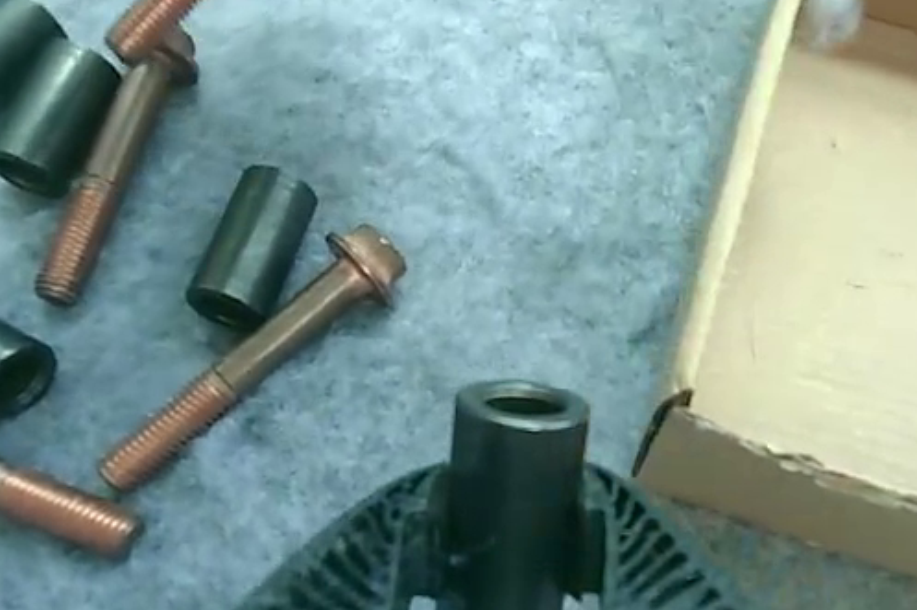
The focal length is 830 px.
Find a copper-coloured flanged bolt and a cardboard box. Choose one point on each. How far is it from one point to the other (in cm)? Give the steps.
Copper-coloured flanged bolt: pixel (366, 273), depth ~ 18.0 cm
Cardboard box: pixel (893, 395), depth ~ 18.5 cm
Difference in the image plane ~ 11.9 cm
Depth difference = 18.5 - 18.0 = 0.5 cm
Total distance = sqrt(difference in the image plane**2 + depth difference**2) = sqrt(11.9**2 + 0.5**2) = 11.9 cm
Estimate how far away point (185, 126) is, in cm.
21.0
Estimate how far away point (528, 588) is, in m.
0.11
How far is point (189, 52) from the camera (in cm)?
20.8
